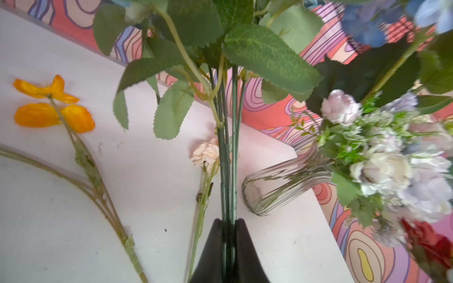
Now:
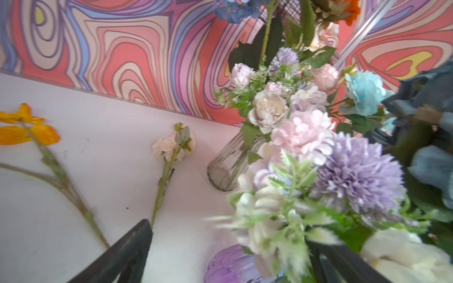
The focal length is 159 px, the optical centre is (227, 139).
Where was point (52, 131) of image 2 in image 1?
[87, 115]
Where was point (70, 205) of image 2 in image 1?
[105, 222]
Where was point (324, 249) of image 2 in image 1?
on the gripper
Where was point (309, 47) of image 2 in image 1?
[423, 91]
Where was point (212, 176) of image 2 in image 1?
[246, 195]
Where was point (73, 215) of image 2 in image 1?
[108, 238]
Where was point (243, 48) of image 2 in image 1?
[331, 66]
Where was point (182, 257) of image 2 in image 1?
out of view
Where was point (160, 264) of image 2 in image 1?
out of view
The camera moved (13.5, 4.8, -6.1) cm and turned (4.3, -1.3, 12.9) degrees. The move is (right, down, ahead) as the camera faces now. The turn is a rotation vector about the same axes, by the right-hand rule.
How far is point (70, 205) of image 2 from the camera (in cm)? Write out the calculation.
Same point in image 1: (105, 222)
Lens distortion: small, but non-square pixels can throw off triangulation
Depth by eye: about 26.3 cm
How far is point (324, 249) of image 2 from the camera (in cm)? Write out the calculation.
Same point in image 1: it moves with the camera, so can't triangulate
Depth by eye: about 7.4 cm
